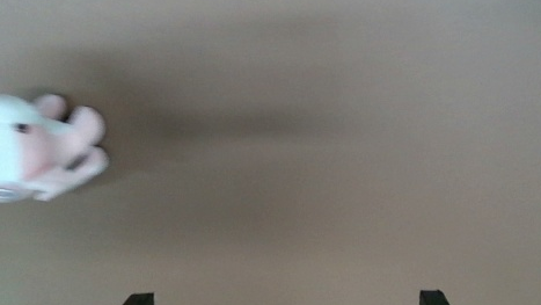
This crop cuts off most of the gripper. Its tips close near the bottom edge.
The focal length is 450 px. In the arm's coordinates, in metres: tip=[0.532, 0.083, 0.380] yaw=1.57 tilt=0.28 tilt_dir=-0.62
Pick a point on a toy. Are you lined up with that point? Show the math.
Toy: pixel (9, 147)
Going straight down, the gripper lands at: (359, 75)
Offset right in the image ≈ -0.340 m
Offset up in the image ≈ -0.048 m
Image right, in the arm's axes = (cos(yaw), sin(yaw)) = (cos(1.57), sin(1.57)) = (0.001, 1.000)
Image up, in the arm's axes = (-sin(yaw), cos(yaw)) = (-1.000, 0.001)
Move = offset right × image right + offset up × image up = -0.340 × (0.001, 1.000) + (-0.048) × (-1.000, 0.001) = (0.048, -0.340) m
Goal = tip + move = (0.532, 0.083) + (0.048, -0.340) = (0.580, -0.257) m
Distance to move = √(0.048² + (-0.340)²) = 0.343 m
Lined up (within 0.02 m)? 0.343 ≥ 0.02, so no
